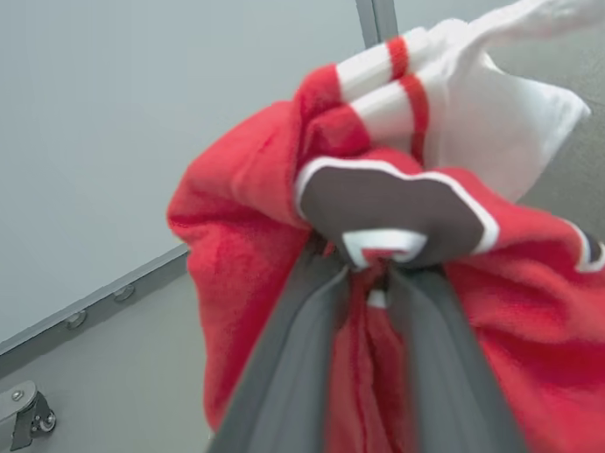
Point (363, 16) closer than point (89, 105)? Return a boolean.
False
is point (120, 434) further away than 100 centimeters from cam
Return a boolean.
False
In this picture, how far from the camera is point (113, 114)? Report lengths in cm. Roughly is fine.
63
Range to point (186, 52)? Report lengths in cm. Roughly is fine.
62
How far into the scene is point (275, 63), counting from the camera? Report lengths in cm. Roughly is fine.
69
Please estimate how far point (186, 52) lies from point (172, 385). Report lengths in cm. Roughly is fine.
50
